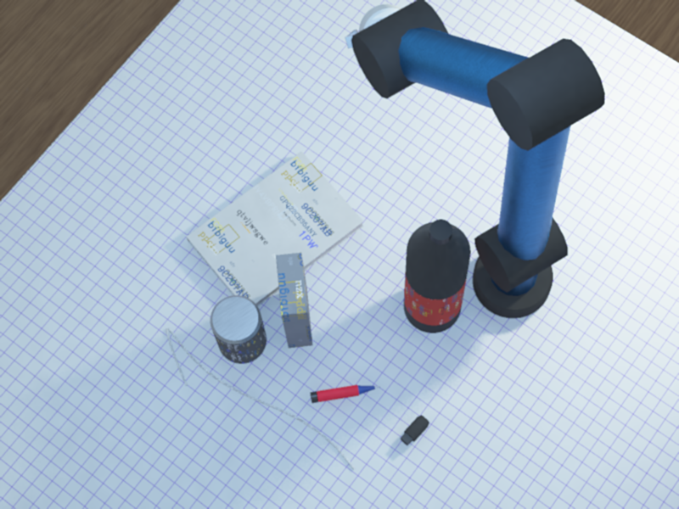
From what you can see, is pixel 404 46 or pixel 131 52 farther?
pixel 131 52

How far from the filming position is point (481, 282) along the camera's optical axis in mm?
2026

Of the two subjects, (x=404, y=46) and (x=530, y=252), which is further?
(x=530, y=252)

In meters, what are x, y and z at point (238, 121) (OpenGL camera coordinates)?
(-0.162, 0.214, -2.172)

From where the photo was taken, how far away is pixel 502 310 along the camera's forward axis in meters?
2.01

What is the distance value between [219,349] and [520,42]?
709mm

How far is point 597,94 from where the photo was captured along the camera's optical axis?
150.5 centimetres

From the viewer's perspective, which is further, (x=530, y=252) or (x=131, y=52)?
(x=131, y=52)

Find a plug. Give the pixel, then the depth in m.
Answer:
[415,429], 1.963 m

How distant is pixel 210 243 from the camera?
2.08 m

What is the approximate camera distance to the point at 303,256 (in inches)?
81.30

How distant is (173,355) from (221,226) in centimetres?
21.4

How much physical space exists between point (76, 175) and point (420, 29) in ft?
2.35

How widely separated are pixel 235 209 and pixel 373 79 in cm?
44.7

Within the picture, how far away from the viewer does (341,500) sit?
1950 millimetres

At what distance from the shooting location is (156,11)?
3189 mm

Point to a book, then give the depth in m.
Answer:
[274,228], 2.083 m

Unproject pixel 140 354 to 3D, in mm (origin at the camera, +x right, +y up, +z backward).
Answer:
(-301, -151, -2037)

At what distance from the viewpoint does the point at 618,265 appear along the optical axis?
206.6 centimetres
